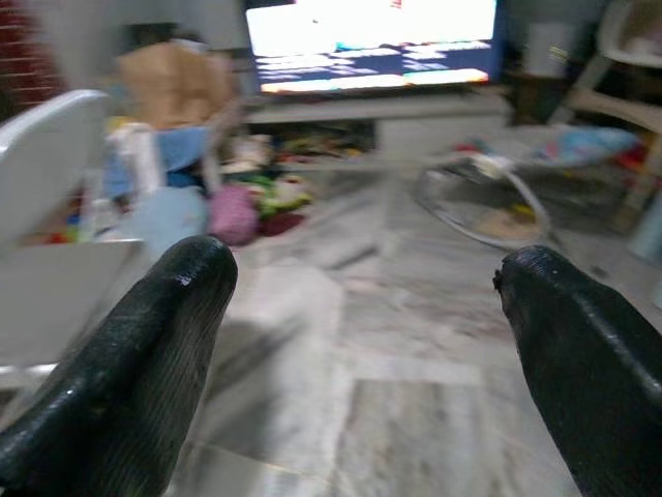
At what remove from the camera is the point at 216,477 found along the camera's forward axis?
83.9cm

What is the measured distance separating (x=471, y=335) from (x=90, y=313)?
2.743 ft

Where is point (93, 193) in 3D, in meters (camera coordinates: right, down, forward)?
(-0.485, -0.103, 0.854)

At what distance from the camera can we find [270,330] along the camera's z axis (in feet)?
3.746

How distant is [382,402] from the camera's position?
0.926 m

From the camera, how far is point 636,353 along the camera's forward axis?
0.205 ft

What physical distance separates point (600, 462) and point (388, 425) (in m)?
0.890

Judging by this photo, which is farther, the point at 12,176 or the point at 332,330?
the point at 332,330

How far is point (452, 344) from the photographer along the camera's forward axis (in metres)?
1.030

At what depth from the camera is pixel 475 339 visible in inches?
40.79

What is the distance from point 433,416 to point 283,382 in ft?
1.148

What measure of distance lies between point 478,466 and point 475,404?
0.130 meters

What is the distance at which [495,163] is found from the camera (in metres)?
1.212

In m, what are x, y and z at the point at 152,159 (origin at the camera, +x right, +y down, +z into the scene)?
(-0.632, -0.295, 1.483)

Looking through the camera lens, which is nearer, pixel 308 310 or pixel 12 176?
pixel 12 176

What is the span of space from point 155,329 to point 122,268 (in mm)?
840

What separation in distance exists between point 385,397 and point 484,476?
246 mm

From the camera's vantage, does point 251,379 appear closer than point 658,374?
No

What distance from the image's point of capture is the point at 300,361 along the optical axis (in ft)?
3.419

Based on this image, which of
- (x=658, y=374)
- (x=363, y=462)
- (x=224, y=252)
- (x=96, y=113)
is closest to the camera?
(x=658, y=374)

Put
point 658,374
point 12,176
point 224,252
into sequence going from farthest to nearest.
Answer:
point 12,176 → point 224,252 → point 658,374

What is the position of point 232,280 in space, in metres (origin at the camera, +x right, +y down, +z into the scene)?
(-0.024, 0.009, 0.103)

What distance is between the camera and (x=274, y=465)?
2.767 feet
